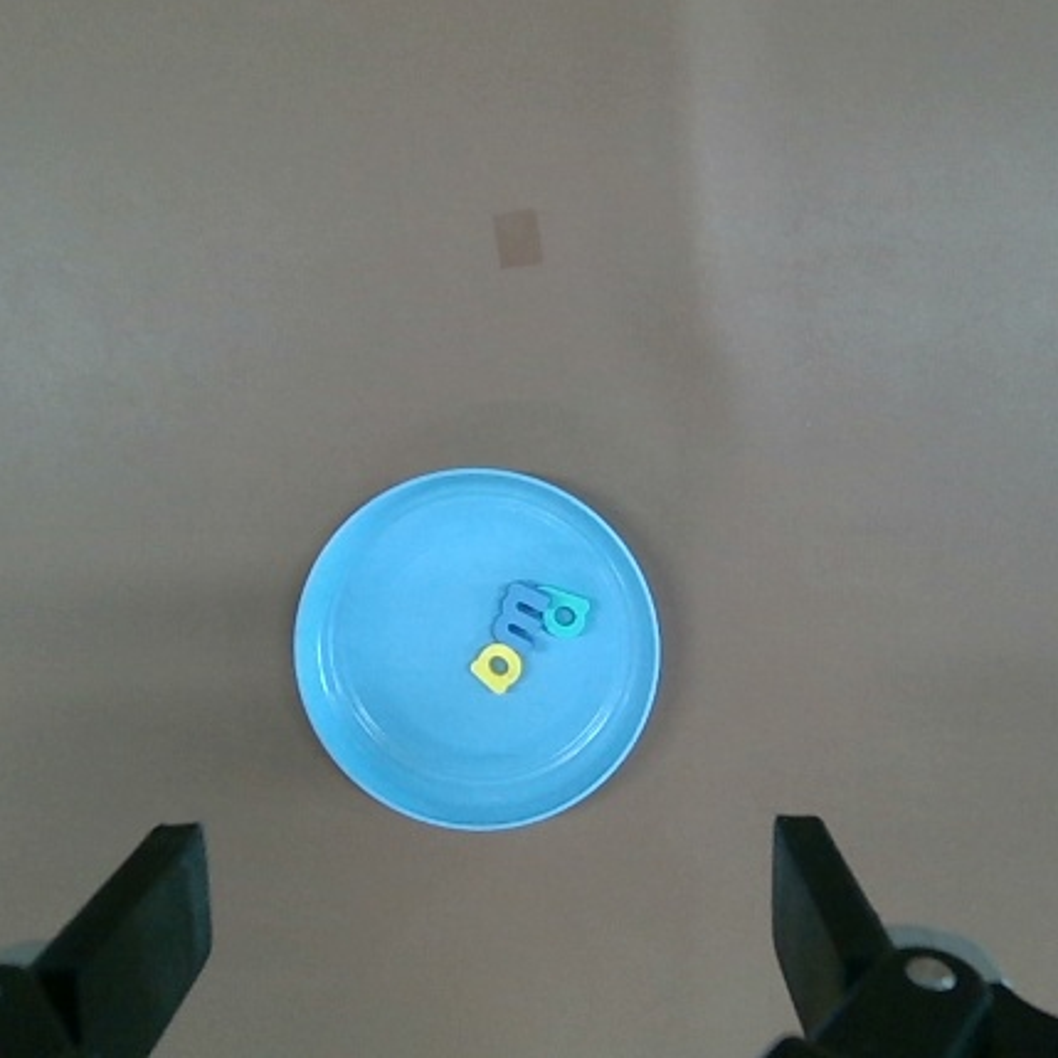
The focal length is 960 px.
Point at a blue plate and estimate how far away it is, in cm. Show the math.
Pixel: (408, 588)
Opposite edges: (297, 649), (659, 649)
Span in the image = 659 - 297 = 362 px
Actual span ≈ 19.7 cm
Depth = focal length · actual span / span in the image = 960 · 19.7 / 362 = 52.2 cm
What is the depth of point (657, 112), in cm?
51.4
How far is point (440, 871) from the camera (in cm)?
54.8
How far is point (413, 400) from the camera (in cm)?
52.9
